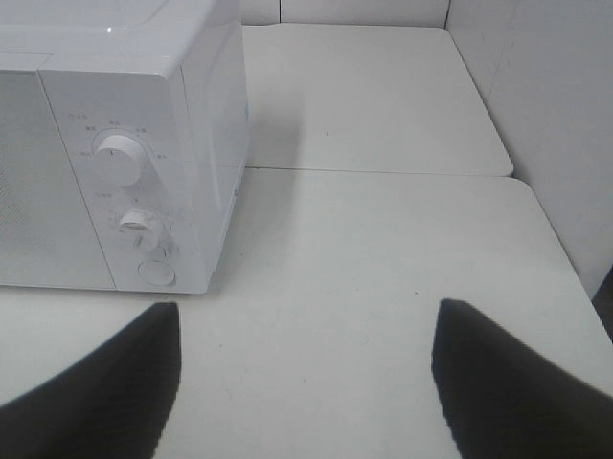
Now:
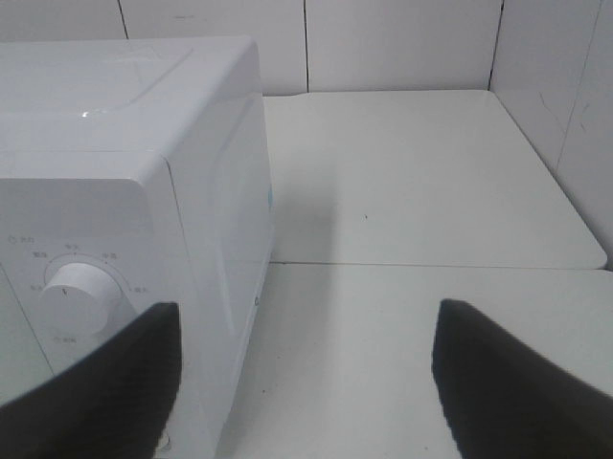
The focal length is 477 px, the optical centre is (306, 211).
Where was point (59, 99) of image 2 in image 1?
[88, 16]
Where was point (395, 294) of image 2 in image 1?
[345, 192]
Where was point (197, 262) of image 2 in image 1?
[197, 145]
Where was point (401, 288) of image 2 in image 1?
[351, 188]
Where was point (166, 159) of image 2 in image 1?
[179, 63]
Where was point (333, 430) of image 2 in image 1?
[293, 279]
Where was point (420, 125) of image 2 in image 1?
[381, 58]
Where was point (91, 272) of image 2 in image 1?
[127, 141]
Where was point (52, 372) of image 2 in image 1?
[91, 221]
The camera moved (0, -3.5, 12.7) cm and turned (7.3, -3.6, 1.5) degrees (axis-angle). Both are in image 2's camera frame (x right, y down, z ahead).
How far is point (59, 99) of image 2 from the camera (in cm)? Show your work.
In image 1: (88, 16)
Lens distortion: small
With the camera's turn undone = (88, 16) rotated by (-7.3, 3.6, -1.5) degrees = (127, 93)
Shift in x = 127 − 59 = 68 px
Pixels from centre = 127 − 306 = -179 px
Depth = (focal length × move right − pixels from centre × move ahead) / shift = (477 × 0 − (-179) × 12.7) / 68 = (0 − (-2273.3)) / 68 = 2273.3 / 68 = 33.4 cm
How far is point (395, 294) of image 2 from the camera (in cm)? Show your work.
In image 1: (345, 192)
Lens distortion: small
With the camera's turn undone = (345, 192) rotated by (-7.3, 3.6, -1.5) degrees = (376, 252)
Shift in y = 252 − 294 = -42 px
Pixels from centre = 252 − 211 = 41 px
Depth = (focal length × move down − pixels from centre × move ahead) / shift = (477 × (-3.5) − 41 × 12.7) / (-42) = (-1669.5 − 520.7) / (-42) = -2190.2 / (-42) = 52.1 cm
